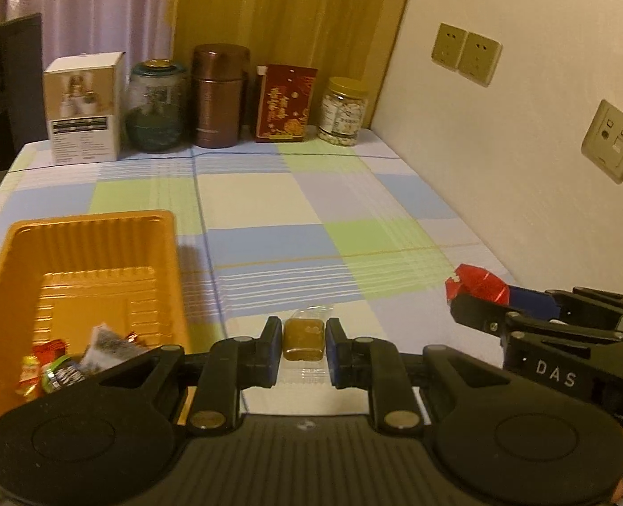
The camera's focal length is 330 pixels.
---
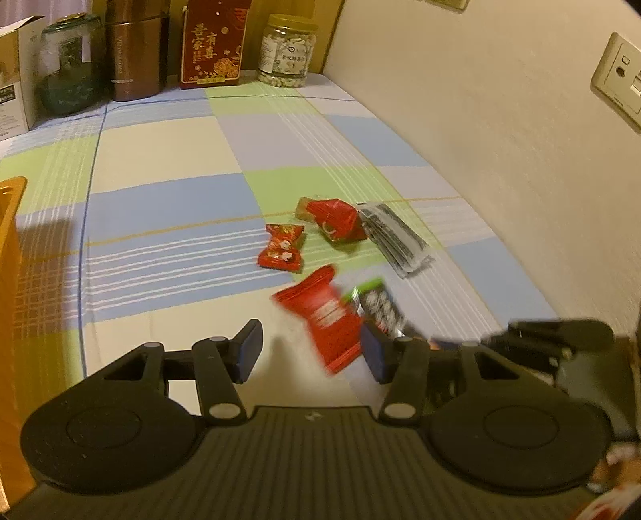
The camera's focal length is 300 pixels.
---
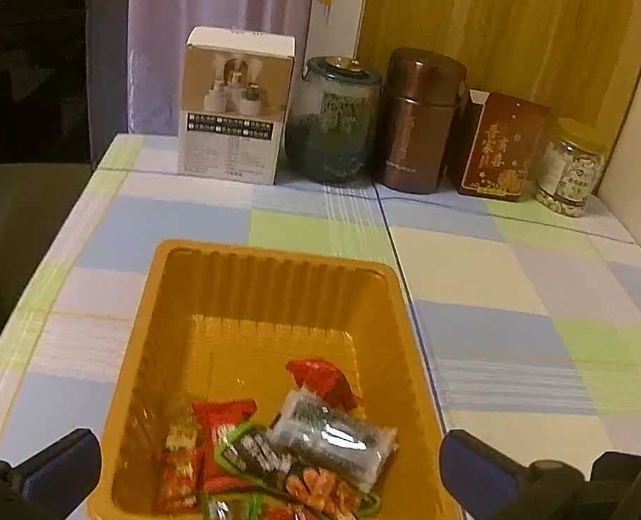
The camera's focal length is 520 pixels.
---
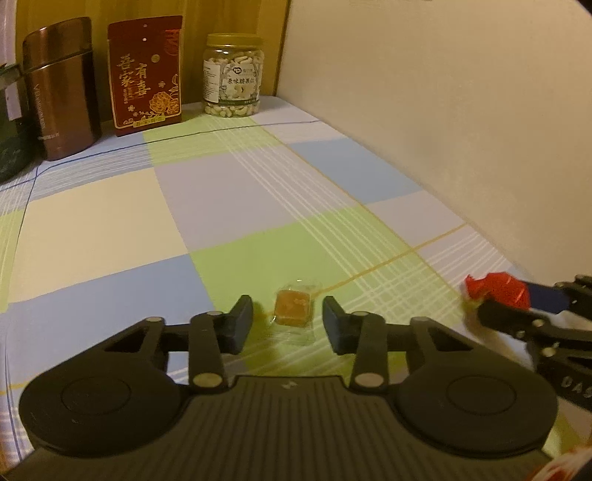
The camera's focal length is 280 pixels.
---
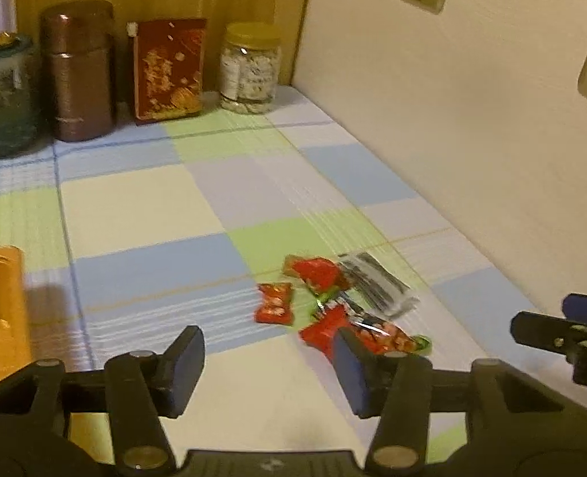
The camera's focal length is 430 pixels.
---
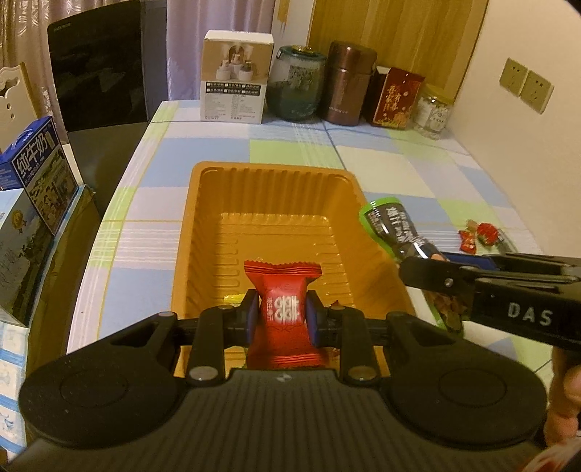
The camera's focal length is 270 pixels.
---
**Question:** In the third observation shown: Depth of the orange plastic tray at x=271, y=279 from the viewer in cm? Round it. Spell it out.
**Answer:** Forty-six centimetres.

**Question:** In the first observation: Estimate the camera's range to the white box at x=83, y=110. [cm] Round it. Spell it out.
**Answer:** Forty-two centimetres.

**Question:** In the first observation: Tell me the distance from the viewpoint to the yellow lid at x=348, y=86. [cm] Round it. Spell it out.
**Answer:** Sixty-four centimetres.

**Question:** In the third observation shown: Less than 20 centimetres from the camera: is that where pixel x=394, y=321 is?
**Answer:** No.

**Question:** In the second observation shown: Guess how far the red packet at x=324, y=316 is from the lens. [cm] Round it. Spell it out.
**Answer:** Twenty-one centimetres.

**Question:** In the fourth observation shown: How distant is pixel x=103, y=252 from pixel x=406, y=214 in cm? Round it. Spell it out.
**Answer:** Twenty-nine centimetres.

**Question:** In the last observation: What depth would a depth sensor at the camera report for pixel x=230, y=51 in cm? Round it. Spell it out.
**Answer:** Forty-two centimetres.

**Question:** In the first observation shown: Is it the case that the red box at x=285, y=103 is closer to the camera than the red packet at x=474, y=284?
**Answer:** No.

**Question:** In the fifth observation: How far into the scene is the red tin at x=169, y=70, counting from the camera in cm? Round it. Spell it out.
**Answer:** Fifty-seven centimetres.

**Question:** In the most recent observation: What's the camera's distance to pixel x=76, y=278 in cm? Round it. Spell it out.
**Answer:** Sixty-seven centimetres.

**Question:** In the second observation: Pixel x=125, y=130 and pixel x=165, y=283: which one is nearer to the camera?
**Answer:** Pixel x=165, y=283.

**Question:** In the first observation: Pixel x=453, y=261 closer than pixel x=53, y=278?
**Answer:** No.

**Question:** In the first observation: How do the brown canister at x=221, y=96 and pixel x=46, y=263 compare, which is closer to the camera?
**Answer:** Pixel x=46, y=263.

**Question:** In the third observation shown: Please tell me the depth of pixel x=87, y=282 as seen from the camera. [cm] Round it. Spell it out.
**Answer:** Forty-seven centimetres.

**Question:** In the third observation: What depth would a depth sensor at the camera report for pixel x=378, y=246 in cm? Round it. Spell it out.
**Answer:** Sixty-two centimetres.

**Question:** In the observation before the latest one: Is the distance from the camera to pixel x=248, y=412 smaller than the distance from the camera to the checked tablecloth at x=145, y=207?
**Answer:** Yes.

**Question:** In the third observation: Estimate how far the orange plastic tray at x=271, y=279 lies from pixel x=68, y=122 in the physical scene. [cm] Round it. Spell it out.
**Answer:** Fifty-eight centimetres.

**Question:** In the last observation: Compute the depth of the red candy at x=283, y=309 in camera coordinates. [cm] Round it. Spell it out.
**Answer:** Thirteen centimetres.

